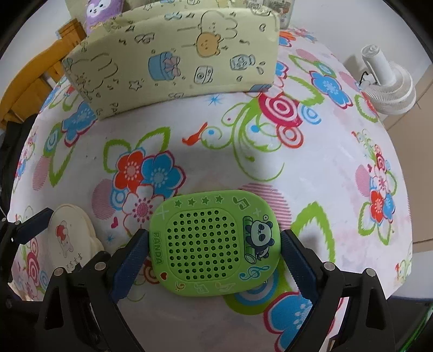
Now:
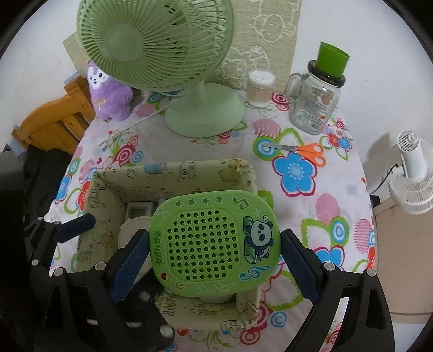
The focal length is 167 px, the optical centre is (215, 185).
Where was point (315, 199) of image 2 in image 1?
[294, 49]
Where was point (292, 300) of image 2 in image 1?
[312, 99]
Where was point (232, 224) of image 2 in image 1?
moved
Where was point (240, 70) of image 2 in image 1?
out of view
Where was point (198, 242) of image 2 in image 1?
moved
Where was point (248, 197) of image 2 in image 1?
moved
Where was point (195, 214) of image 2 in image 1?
moved
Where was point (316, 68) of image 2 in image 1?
out of view
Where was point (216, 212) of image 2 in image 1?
moved
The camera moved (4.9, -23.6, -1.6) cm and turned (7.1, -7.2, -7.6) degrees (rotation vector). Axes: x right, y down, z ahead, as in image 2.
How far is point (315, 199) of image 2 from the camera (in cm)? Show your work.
Match in image 1: (294, 49)
Lens distortion: too large to triangulate
Depth by eye ≈ 23.8 cm
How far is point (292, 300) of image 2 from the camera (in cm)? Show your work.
Match in image 1: (312, 99)
Lens distortion: too large to triangulate
Depth by eye ≈ 17.7 cm
